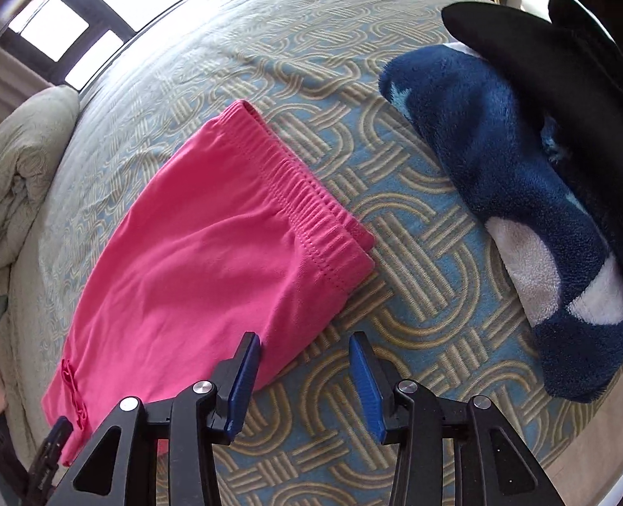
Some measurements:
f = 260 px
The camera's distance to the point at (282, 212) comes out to 5.6 inches.
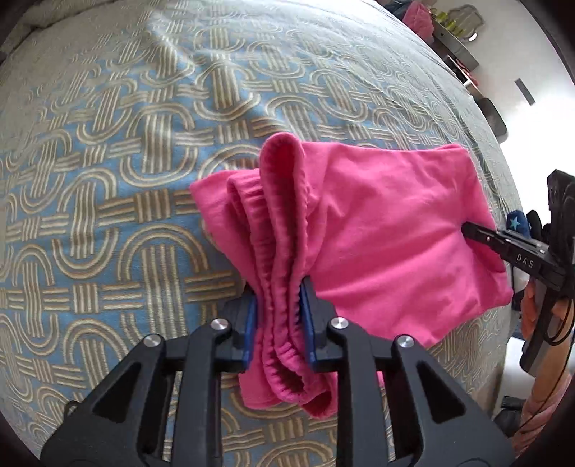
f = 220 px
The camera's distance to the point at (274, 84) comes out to 6.8 inches.
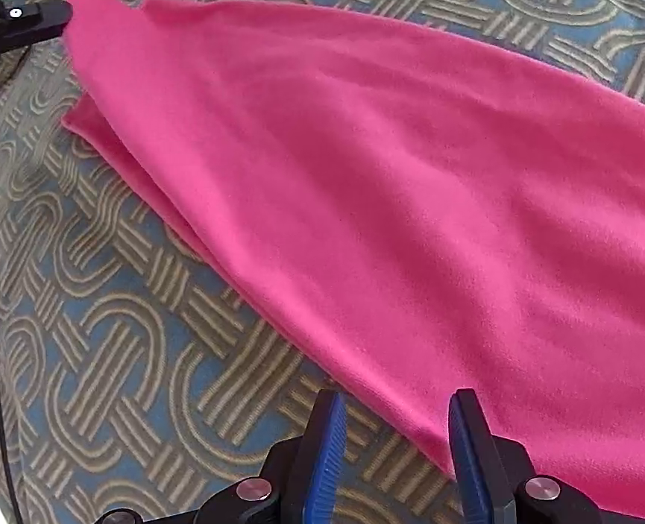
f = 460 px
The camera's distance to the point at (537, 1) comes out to 6.9 inches.
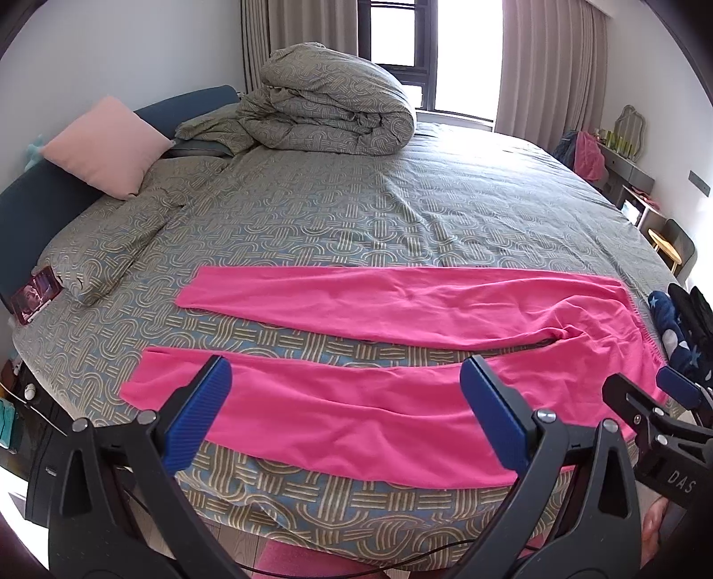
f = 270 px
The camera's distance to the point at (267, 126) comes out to 35.6 inches.
